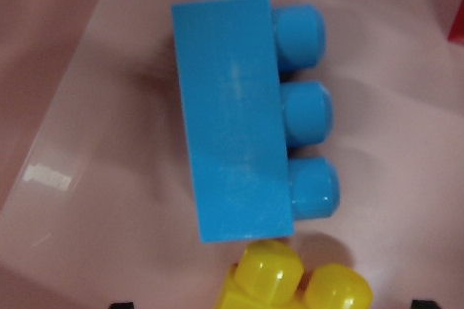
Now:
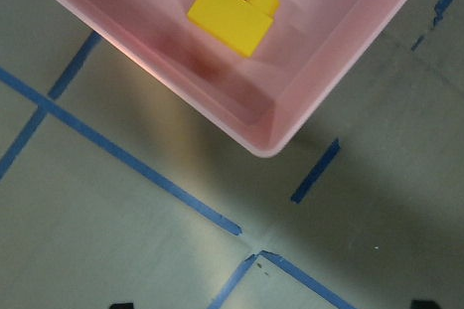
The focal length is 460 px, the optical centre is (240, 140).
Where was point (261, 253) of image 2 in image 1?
out of view
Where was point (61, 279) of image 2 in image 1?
out of view
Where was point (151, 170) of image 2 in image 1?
out of view
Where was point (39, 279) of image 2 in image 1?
out of view
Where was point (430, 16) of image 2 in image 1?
out of view
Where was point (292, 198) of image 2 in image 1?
out of view
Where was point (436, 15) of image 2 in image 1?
out of view
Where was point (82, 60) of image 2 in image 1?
out of view
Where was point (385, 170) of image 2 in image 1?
out of view
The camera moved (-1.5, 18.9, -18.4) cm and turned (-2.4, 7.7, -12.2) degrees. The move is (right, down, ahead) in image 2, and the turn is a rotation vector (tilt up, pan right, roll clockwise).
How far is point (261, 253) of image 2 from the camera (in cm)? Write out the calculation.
Same point in image 1: out of view, so can't triangulate
Depth ≈ 45.6 cm
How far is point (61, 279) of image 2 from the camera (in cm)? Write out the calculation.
Same point in image 1: out of view, so can't triangulate
Depth ≈ 44.4 cm
